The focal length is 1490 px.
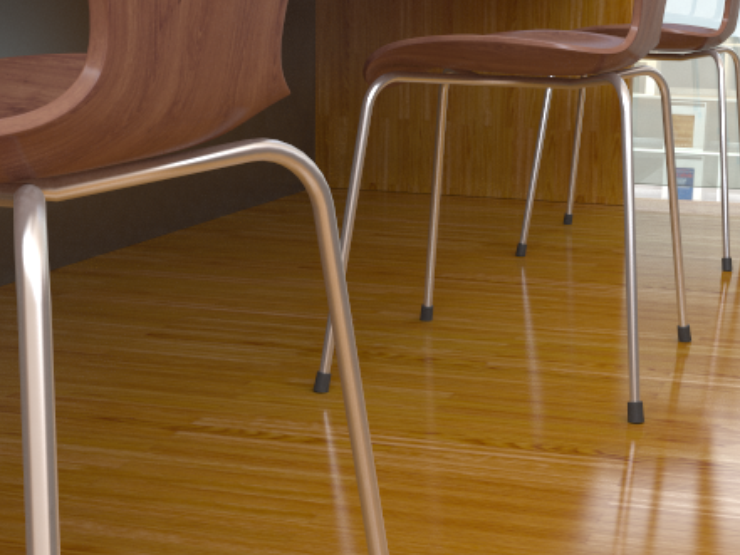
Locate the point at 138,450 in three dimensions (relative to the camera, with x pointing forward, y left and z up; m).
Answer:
(1.48, 0.23, -0.17)

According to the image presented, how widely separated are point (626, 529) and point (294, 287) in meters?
1.11

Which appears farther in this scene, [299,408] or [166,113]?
[299,408]

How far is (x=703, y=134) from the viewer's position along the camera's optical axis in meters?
3.31

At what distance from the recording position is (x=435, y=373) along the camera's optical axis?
178 centimetres

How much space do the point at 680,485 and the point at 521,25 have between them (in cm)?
203

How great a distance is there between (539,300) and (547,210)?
3.20 feet

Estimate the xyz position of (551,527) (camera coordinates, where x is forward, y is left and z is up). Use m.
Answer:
(1.26, -0.16, -0.21)

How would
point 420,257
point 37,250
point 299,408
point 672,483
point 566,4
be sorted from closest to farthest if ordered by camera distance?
point 37,250, point 672,483, point 299,408, point 420,257, point 566,4

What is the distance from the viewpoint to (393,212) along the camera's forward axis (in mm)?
3106

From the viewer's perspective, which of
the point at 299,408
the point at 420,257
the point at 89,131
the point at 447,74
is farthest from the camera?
the point at 420,257

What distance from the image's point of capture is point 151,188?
2716 mm

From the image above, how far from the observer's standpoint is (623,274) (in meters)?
2.44

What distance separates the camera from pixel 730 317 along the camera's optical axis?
211 centimetres

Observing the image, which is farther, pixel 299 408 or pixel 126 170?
pixel 299 408

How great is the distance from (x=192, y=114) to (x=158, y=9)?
73 millimetres

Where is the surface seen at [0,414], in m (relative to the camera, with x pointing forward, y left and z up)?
(1.60, 0.39, -0.14)

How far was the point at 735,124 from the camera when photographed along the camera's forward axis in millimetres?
3284

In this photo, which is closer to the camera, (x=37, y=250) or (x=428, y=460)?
(x=37, y=250)

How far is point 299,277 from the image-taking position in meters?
2.38

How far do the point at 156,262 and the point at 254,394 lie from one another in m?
0.86

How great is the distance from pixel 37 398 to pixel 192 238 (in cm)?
219

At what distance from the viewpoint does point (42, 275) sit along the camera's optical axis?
565mm
